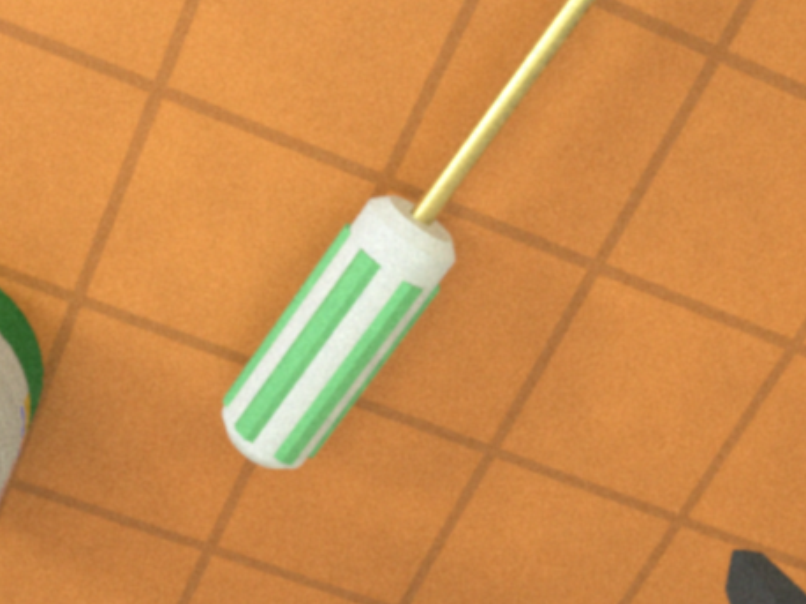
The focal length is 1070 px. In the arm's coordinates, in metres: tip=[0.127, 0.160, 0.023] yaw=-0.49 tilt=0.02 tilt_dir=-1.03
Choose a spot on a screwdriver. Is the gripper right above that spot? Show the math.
Screwdriver: pixel (377, 277)
Going straight down, the gripper lands at: (287, 238)
Gap right in the picture ≈ 0.018 m
Gap up in the picture ≈ 0.000 m
Picture right, in the arm's axes = (cos(yaw), sin(yaw)) = (cos(-0.49), sin(-0.49)) = (0.882, -0.471)
Picture up, in the arm's axes = (-sin(yaw), cos(yaw)) = (0.471, 0.882)
Move = gap right × picture right + gap up × picture up = 0.018 × (0.882, -0.471) + 0.000 × (0.471, 0.882) = (0.016, -0.008) m
Target = tip + move = (0.127, 0.160) + (0.016, -0.008) = (0.143, 0.152) m
Distance to move = √(0.016² + (-0.008)²) = 0.018 m
Lined up (within 0.02 m)? 0.018 < 0.02, so yes
